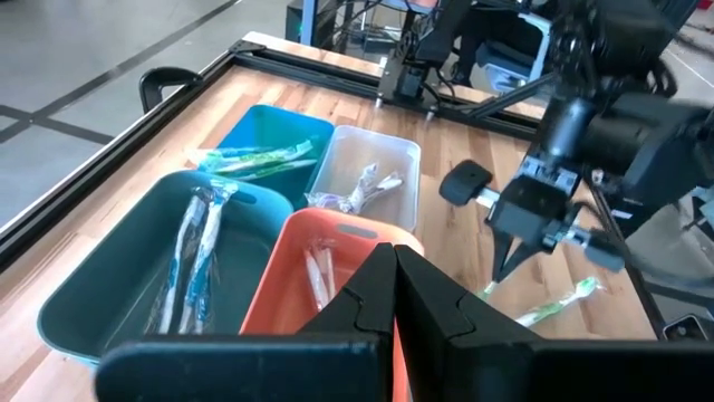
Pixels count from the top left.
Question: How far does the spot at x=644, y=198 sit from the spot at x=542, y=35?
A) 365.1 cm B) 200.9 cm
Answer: B

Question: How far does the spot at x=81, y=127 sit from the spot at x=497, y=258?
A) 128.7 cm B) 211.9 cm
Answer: B

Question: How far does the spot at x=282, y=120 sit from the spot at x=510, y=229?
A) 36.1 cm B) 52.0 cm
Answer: A

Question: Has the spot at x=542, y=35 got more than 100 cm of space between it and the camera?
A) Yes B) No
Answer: A

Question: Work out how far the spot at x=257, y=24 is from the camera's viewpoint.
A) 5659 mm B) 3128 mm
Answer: B

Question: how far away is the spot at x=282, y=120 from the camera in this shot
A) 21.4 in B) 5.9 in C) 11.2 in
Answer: A

